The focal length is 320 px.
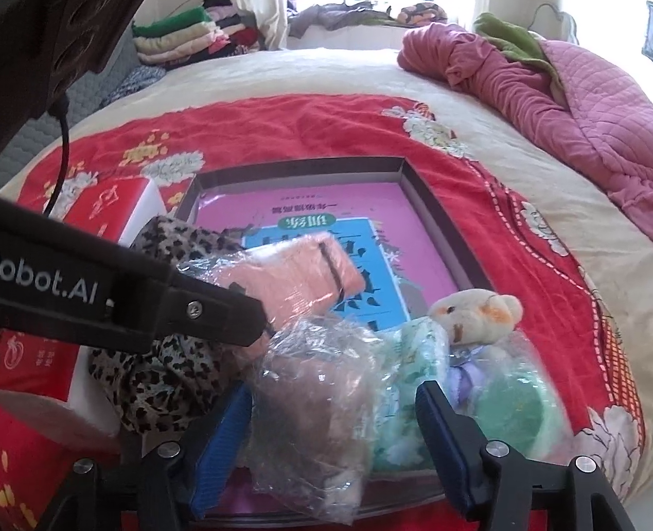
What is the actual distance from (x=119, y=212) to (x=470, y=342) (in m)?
0.224

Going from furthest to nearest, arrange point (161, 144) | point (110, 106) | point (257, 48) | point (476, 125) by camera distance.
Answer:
point (257, 48), point (110, 106), point (476, 125), point (161, 144)

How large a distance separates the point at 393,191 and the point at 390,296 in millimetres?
142

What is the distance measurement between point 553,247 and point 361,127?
0.292 metres

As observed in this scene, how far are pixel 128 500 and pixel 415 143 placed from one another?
17.06 inches

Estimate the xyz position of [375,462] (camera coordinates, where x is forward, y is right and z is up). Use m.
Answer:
(0.101, 0.018, -0.073)

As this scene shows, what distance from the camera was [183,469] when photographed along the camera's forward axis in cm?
6.4

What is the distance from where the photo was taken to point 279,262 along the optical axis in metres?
0.150

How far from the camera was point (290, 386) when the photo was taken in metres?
0.107

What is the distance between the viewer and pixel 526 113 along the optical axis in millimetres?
543

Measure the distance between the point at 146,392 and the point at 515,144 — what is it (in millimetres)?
662

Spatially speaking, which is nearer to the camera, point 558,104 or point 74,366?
point 74,366

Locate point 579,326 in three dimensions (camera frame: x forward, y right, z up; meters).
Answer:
(0.196, 0.206, -0.043)

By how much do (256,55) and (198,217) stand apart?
1468mm

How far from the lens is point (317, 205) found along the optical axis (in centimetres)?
30.2

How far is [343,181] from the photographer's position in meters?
0.327

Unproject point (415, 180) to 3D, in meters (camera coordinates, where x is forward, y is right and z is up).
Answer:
(0.301, 0.087, 0.086)

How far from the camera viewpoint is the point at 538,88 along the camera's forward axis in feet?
1.960

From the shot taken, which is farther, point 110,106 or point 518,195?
point 110,106

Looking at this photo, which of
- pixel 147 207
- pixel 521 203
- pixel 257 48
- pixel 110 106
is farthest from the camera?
pixel 257 48

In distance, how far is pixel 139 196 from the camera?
19.3 cm

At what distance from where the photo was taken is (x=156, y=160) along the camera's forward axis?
16.71 inches
